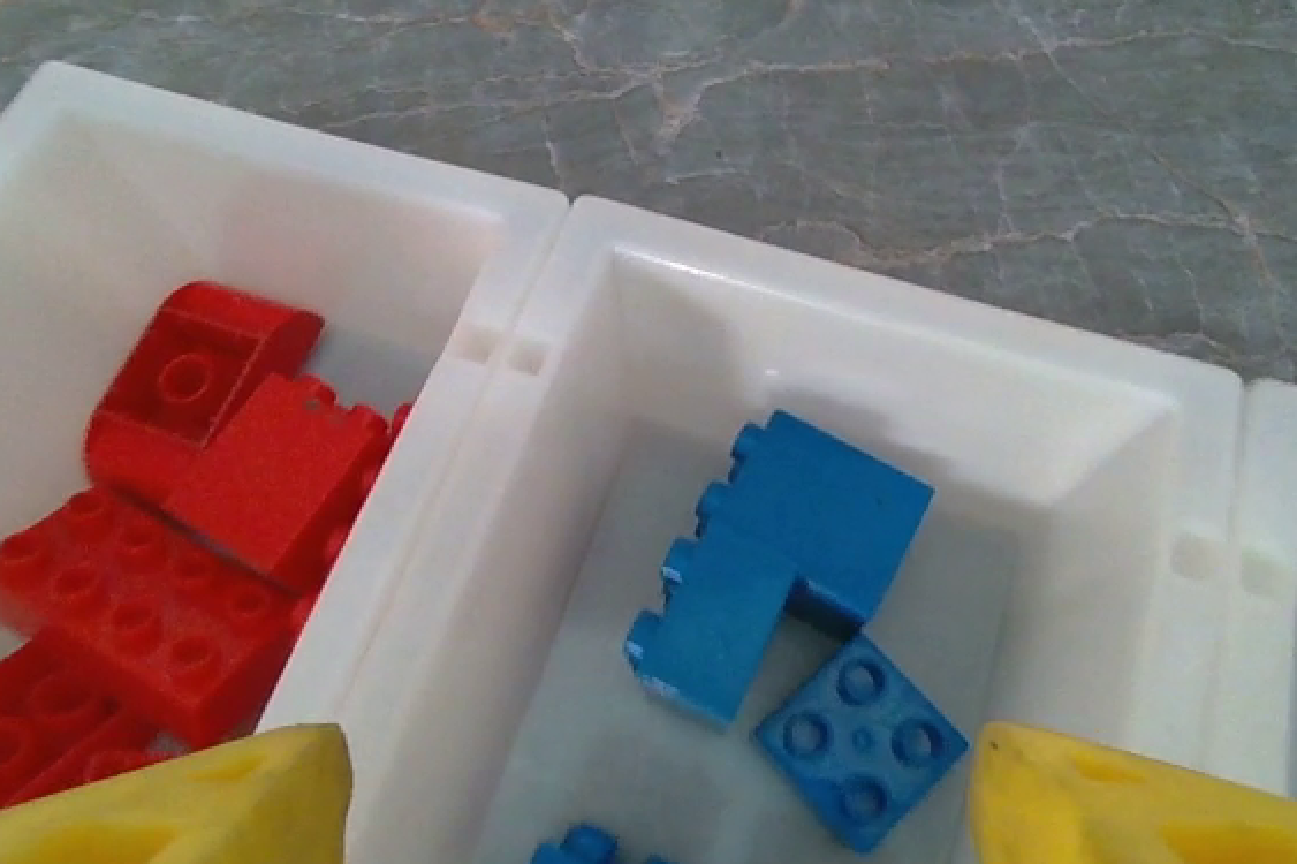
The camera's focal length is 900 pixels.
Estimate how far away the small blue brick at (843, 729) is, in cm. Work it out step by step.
Actual size: about 3.0 cm
Edges: (803, 689), (915, 801)
Apparent size = sqrt((915 - 803)^2 + (801 - 689)^2) = 158 px
Distance from the camera = focal length * actual size / apparent size = 900 * 3.0 / 158 = 17.1 cm
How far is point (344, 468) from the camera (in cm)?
19.7
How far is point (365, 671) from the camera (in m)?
0.14
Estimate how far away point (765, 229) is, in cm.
25.8
